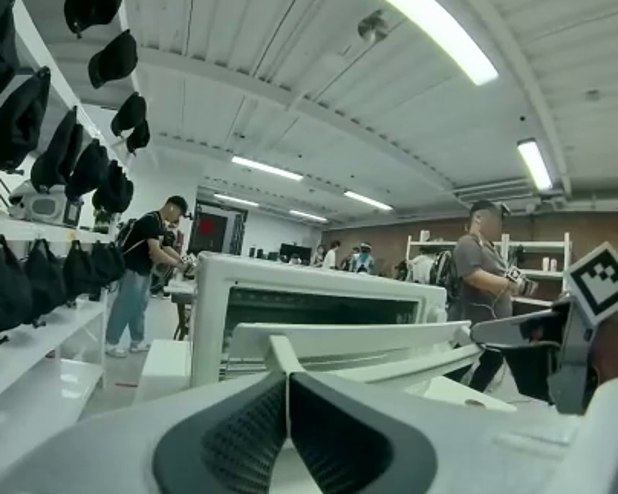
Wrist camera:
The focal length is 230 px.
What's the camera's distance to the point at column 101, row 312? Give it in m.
1.069 m
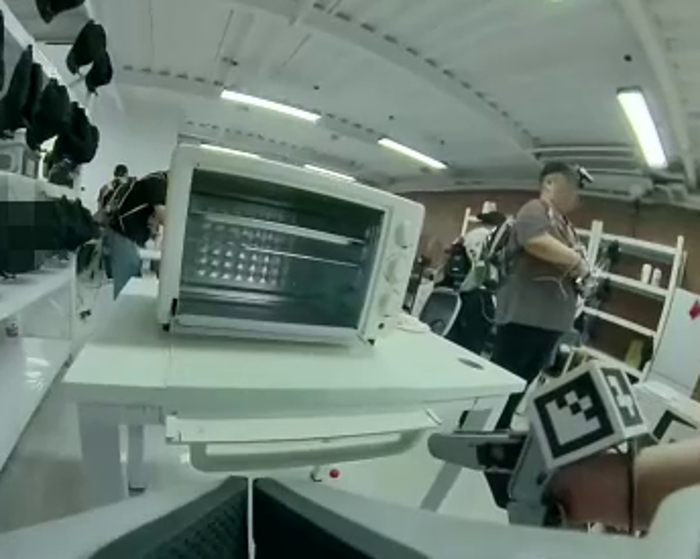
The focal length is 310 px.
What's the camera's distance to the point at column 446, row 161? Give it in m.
5.435 m
